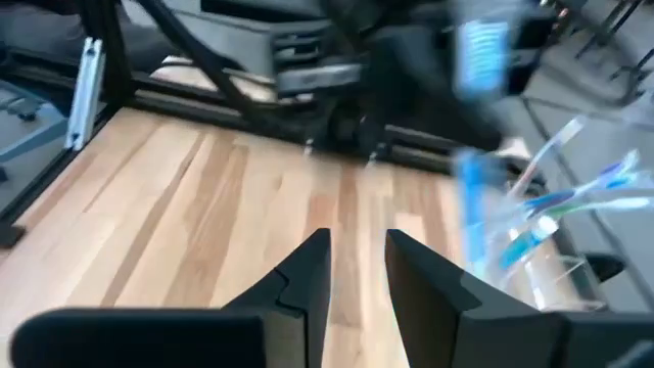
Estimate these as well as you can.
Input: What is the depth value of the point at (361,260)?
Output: 43.1cm from the camera.
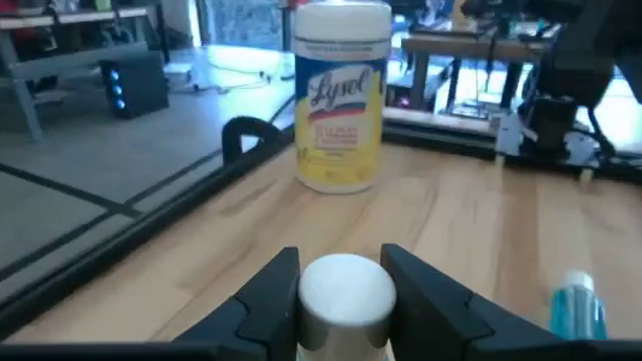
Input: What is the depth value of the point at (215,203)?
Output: 45.7cm from the camera.
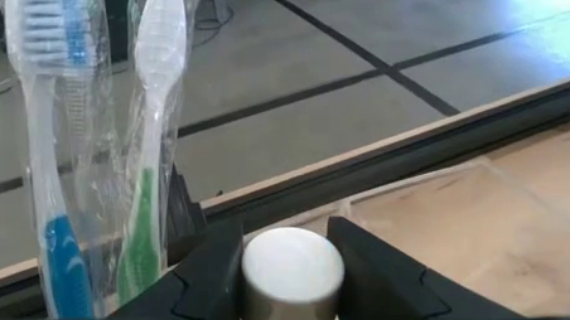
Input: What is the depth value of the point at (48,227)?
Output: 9.4cm from the camera.
